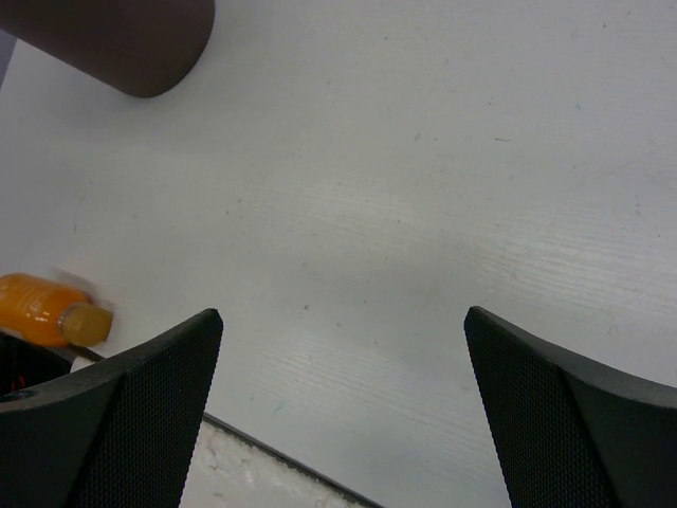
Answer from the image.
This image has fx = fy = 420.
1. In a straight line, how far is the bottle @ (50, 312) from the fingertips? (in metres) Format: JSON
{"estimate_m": 0.373}
